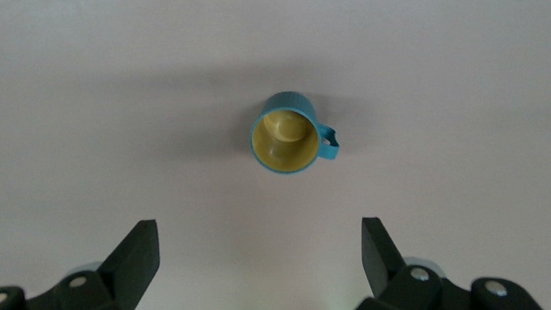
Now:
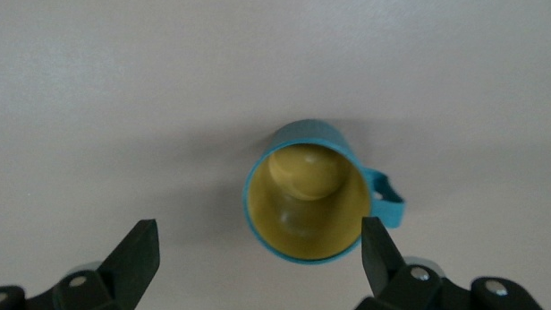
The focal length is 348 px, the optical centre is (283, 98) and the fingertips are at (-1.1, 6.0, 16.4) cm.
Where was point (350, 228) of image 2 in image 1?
[307, 158]
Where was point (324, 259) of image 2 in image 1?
[290, 173]
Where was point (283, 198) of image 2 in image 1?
[271, 139]
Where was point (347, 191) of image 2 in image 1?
[309, 138]
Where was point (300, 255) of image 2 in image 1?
[278, 169]
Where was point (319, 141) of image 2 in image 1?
[296, 110]
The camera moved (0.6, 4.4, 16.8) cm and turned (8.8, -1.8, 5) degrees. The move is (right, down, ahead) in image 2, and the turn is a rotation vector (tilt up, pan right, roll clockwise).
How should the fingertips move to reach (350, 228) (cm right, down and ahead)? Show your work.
Same point in image 1: (307, 158)
Lens distortion: small
Without the rotation = (307, 158) rotated by (-8.8, 1.8, -5) degrees = (327, 212)
Disparity in x = 327 − 350 = -23 px
Pixels from centre = 327 − 283 = 44 px
Depth = (focal length × move right − pixels from centre × move ahead) ÷ disparity = (348 × 0.6 − 44 × 16.8) ÷ (-23) = (208.8 − 739.2) ÷ (-23) = -530.4 ÷ (-23) = 23.1 cm
Right of the camera = (x − centre x) × depth ÷ focal length = (350 − 283) × 23.1 ÷ 348 = 4.4 cm
Down from the camera = (y − centre y) × depth ÷ focal length = (228 − 98) × 23.1 ÷ 348 = 8.6 cm
From the fingertips = (right, down, depth) − fingertips = (4.4, 8.6, 23.1) − (-1.1, 6.0, 16.4) = (5.5, 2.6, 6.7) cm
Between the fingers? no
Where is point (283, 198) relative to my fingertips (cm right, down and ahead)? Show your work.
Same point in image 1: (271, 139)
Lens distortion: small
Without the rotation = (271, 139) rotated by (-8.8, 1.8, -5) degrees = (288, 195)
Disparity in x = 288 − 283 = 5 px, too small to triangulate
Depth ≈ 29.9 cm
Right of the camera = (x − centre x) × depth ÷ focal length = (283 − 283) × 29.9 ÷ 348 = 0.0 cm
Down from the camera = (y − centre y) × depth ÷ focal length = (198 − 98) × 29.9 ÷ 348 = 8.6 cm
From the fingertips = (right, down, depth) − fingertips = (0.0, 8.6, 29.9) − (-1.1, 6.0, 16.4) = (1.1, 2.6, 13.5) cm
Between the fingers? no
